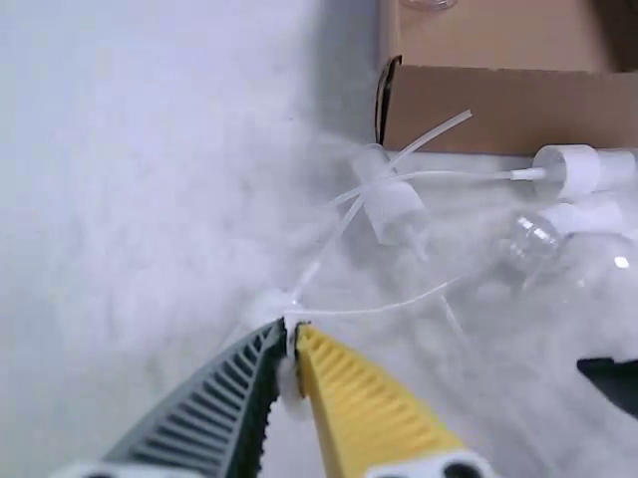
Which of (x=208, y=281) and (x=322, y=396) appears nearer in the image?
(x=322, y=396)

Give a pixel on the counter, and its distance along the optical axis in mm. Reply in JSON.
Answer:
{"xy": [130, 198], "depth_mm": 180}

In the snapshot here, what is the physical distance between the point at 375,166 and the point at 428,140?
26 millimetres

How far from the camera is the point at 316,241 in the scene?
0.591 feet

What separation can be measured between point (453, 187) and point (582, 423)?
0.317ft

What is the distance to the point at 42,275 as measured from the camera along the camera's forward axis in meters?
0.167

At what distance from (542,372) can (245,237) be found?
0.119m

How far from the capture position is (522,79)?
0.168m

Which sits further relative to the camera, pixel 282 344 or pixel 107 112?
pixel 107 112

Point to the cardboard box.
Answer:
(499, 94)

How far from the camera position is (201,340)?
0.165 metres

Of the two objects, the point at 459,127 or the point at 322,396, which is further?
the point at 459,127

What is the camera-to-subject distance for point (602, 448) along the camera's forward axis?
149mm

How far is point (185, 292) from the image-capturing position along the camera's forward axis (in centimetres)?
17.0

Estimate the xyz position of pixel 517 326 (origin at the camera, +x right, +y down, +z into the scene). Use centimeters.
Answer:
(7.6, 3.3, 16.7)

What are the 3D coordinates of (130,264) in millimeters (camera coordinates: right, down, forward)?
(-68, 11, 171)

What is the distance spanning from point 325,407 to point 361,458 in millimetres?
16

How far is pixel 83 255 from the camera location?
0.559 ft

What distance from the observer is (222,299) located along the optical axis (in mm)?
171
